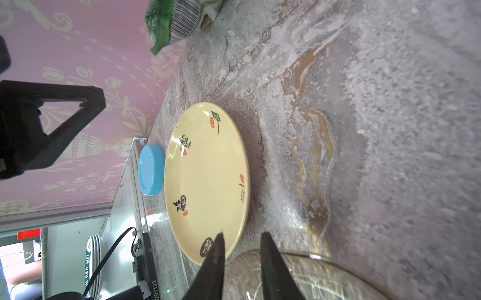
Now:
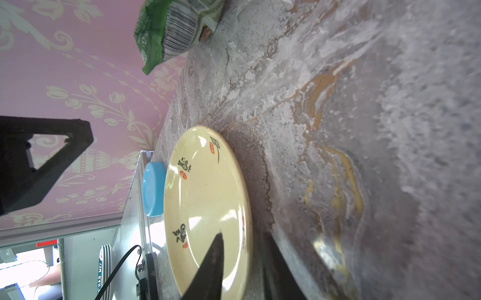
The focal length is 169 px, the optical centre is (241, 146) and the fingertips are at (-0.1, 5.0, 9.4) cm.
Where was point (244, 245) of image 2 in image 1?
[242, 197]
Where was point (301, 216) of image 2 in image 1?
[288, 166]
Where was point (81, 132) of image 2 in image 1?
[95, 98]
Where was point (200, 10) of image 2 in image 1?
[203, 0]
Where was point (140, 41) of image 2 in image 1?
[150, 24]
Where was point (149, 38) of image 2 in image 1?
[158, 21]
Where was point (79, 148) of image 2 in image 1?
[93, 111]
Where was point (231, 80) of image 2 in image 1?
[230, 63]
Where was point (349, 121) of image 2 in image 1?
[324, 89]
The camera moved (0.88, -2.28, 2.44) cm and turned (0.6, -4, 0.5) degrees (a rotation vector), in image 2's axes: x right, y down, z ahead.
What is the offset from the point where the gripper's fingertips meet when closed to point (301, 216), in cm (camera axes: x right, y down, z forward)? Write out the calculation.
In image 1: (288, 166)
Lens distortion: small
Corrected for the turn = (288, 166) rotated by (-0.6, 4, -0.5) degrees = (301, 168)
Parallax in y = 168 - 216 = -48 px
Pixels from centre = 168 - 146 = 22 px
Depth = (focal length * move down - pixels from centre * move ahead) / parallax = (169 * (-2.28) - 22 * 2.44) / (-48) = (-385.32 - 53.68) / (-48) = -439 / (-48) = 9.1 cm
Right of the camera ~ 3.2 cm
Down from the camera ~ 3.5 cm
Offset = (right, down, depth) - fingertips = (3.2, 3.5, 9.1) - (-0.1, 5.0, 9.4) = (3.3, -1.5, -0.3) cm
Would the fingertips close on that exact spot? maybe
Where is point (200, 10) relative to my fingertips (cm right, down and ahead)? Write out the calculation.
In image 1: (203, 0)
Lens distortion: small
Corrected for the turn = (203, 0) rotated by (-0.6, 4, -0.5) degrees = (214, 5)
Parallax in x = 214 - 200 = 14 px
Pixels from centre = 214 - 241 = -27 px
Depth = (focal length * move right - pixels from centre * move ahead) / parallax = (169 * 0.88 - (-27) * 2.44) / 14 = (148.72 - (-65.88)) / 14 = 214.6 / 14 = 15.3 cm
Right of the camera ~ -3.8 cm
Down from the camera ~ -11.5 cm
Offset = (right, down, depth) - fingertips = (-3.8, -11.5, 15.3) - (-0.1, 5.0, 9.4) = (-3.7, -16.5, 5.9) cm
Would the fingertips close on that exact spot? no
